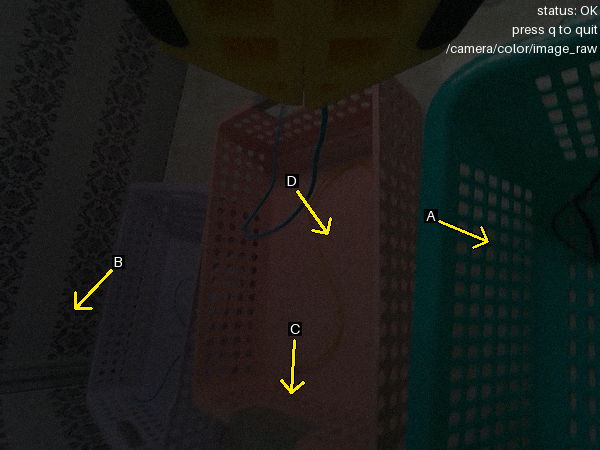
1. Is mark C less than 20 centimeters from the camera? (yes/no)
no
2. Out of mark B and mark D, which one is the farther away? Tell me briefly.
My answer is mark B.
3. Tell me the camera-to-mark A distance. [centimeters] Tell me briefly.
20.4 centimeters, roughly.
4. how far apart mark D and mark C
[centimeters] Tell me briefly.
Around 15.9 centimeters.
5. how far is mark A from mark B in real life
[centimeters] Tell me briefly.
About 72.6 centimeters apart.
